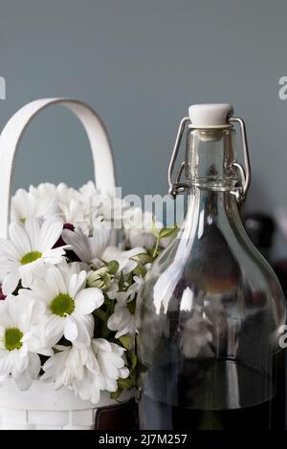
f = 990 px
Question: Using depth, how far is the white daisy flower seen at (87, 369) from the white flower petal seen at (19, 238)? Use a full sentence.
Answer: Taking depth into account, the white daisy flower seen at (87, 369) and the white flower petal seen at (19, 238) are 9.7 centimeters apart.

Question: Estimate the real-world distance between the metal bail closure seen at (239, 166) and the bottle neck seen at (211, 181). Use a full sentence.
Answer: The distance separating the metal bail closure seen at (239, 166) and the bottle neck seen at (211, 181) is roughly 2.0 centimeters.

Question: Checking: how far is the metal wire clasp seen at (241, 169) from my camera right now? Use a full sentence.
Answer: The camera is separated from the metal wire clasp seen at (241, 169) by 61.2 centimeters.

